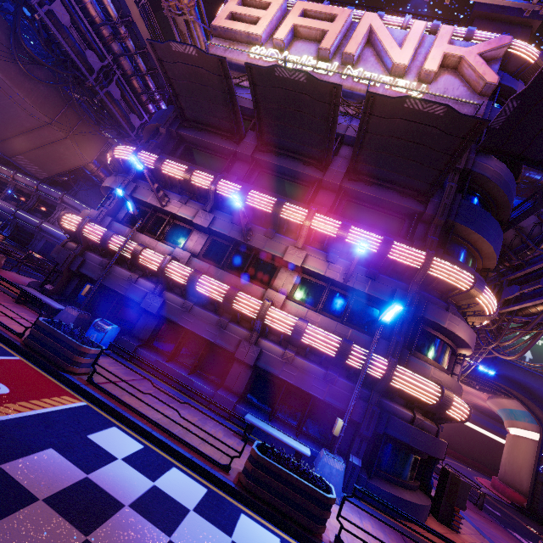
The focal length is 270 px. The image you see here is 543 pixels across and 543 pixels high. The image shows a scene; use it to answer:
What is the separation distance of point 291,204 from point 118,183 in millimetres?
9579

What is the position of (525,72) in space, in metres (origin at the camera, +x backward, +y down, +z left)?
(-14.76, -10.81, -13.81)

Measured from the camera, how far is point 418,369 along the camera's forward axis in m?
10.6

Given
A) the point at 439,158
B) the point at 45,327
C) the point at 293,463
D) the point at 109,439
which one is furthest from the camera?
the point at 439,158

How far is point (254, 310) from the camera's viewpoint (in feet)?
36.3

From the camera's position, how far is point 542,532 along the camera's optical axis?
893 inches

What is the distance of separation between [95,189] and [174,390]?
3864 cm

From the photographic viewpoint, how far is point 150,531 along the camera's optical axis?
436 centimetres

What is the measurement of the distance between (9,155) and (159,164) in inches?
714

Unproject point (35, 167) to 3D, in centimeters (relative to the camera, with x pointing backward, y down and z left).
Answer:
(-2380, -911, 2071)

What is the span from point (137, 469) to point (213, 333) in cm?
631

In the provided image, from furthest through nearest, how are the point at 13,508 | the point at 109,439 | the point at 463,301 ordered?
the point at 463,301
the point at 109,439
the point at 13,508

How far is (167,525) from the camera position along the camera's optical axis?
4.64m

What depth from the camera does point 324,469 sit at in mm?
8555

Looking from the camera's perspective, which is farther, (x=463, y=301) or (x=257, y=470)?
(x=463, y=301)

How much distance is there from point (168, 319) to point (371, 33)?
1812 cm

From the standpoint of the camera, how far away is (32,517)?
3672 millimetres

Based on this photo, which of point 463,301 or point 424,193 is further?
point 424,193

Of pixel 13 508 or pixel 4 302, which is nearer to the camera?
pixel 13 508

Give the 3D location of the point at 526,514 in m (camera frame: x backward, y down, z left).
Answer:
(-27.27, 24.41, -25.60)

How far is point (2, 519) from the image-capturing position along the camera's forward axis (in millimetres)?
3467

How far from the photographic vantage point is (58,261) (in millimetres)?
13508

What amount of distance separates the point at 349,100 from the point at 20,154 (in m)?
26.0
